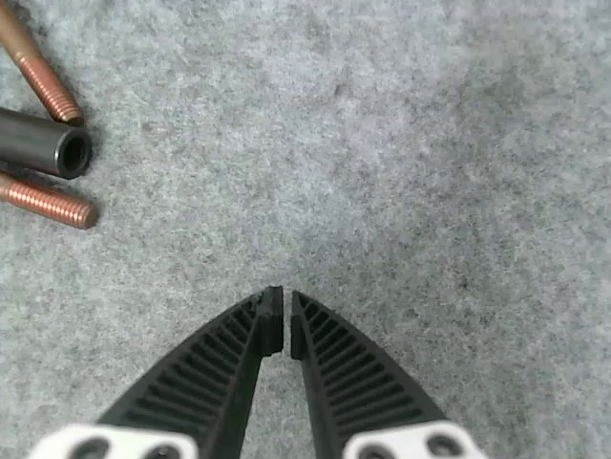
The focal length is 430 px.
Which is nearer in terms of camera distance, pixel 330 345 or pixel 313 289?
pixel 330 345

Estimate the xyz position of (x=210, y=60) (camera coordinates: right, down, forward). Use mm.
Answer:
(-38, -62, 159)

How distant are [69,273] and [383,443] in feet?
0.40

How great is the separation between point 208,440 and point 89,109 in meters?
0.13

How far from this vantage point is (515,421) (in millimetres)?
137

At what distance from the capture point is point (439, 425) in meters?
0.08

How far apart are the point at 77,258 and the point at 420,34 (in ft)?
0.48

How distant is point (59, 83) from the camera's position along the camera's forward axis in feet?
0.50

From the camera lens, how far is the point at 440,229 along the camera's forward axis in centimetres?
14.7

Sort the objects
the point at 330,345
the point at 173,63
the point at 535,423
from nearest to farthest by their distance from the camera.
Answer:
the point at 330,345, the point at 535,423, the point at 173,63

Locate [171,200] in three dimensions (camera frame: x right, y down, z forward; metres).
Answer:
(-0.050, -0.010, 0.150)

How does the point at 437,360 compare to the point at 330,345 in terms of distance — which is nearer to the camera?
the point at 330,345

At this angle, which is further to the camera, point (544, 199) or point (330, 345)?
point (544, 199)

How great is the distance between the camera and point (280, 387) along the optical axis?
0.455 ft

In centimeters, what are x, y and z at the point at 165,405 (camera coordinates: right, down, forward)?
(-2.8, 3.3, 8.2)

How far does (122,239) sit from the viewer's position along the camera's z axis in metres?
0.15

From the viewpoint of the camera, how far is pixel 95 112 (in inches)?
6.12

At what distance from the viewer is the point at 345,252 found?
14.6 centimetres

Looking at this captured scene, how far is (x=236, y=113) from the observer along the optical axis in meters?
0.15

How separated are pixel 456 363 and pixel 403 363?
0.68 inches

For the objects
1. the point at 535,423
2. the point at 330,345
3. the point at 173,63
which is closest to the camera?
the point at 330,345

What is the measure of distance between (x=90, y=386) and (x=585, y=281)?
0.17 meters

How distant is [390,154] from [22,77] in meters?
0.14
